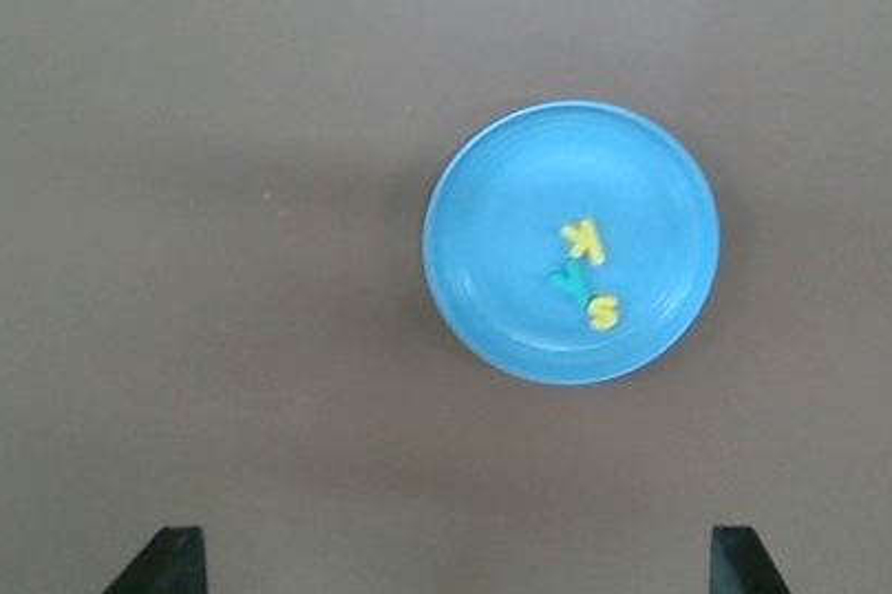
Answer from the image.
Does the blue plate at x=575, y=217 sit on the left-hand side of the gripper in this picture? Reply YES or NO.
NO
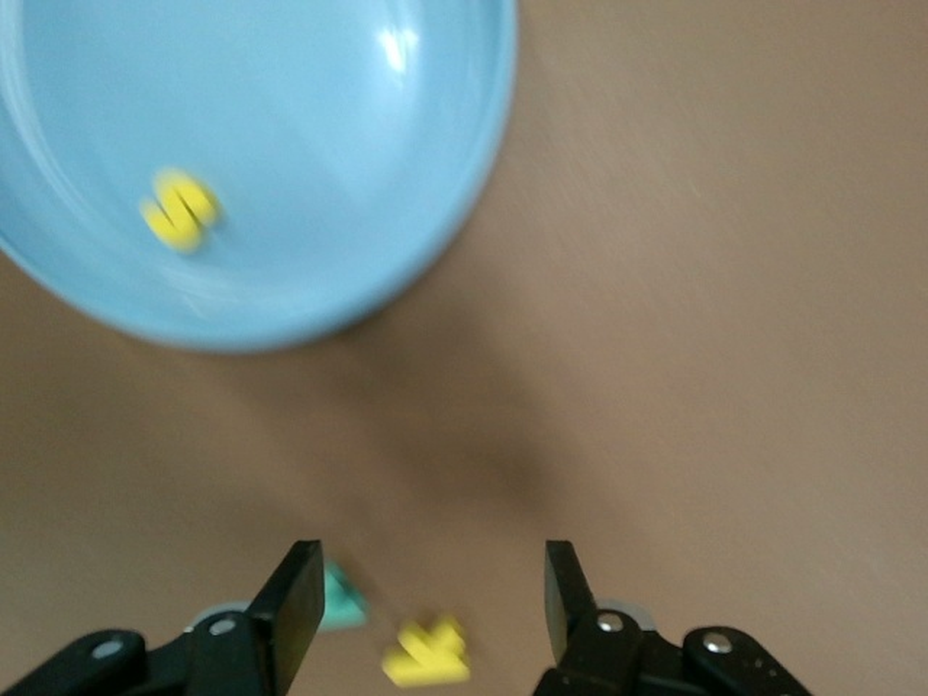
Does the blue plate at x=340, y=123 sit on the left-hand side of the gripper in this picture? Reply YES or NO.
YES
